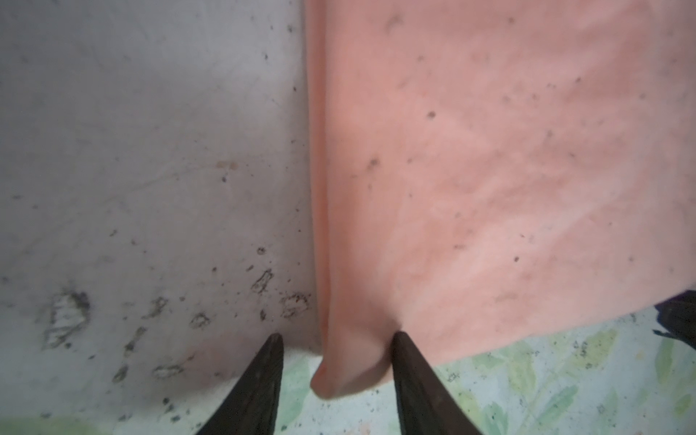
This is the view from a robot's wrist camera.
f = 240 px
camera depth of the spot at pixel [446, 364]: 13 cm
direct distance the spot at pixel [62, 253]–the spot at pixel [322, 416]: 11 cm
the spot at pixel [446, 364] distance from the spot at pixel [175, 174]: 15 cm
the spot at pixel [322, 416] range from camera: 11 cm
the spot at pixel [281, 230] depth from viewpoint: 9 cm
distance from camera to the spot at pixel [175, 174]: 8 cm
